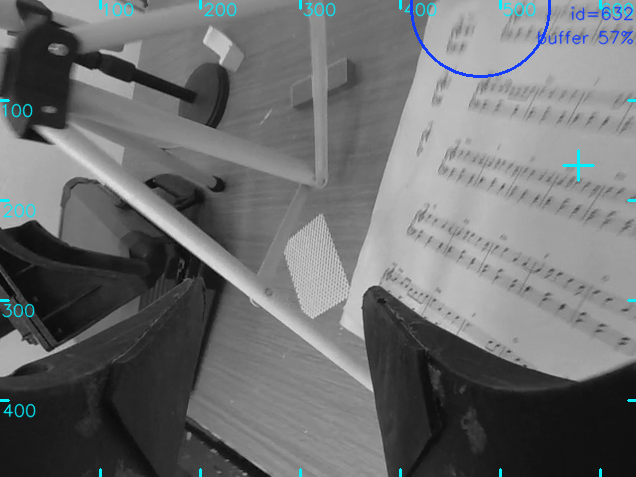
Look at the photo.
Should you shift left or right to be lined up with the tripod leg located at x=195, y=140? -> Confirmed: left.
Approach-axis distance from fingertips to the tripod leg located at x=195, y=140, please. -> About 14.6 cm.
